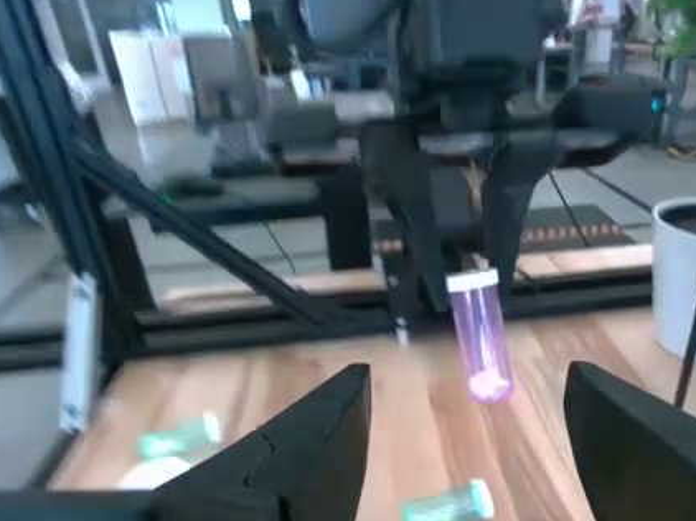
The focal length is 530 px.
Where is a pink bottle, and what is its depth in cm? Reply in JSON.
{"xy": [479, 332], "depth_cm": 25.7}
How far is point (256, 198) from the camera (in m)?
0.93
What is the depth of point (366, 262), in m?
1.01
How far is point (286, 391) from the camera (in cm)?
53.2
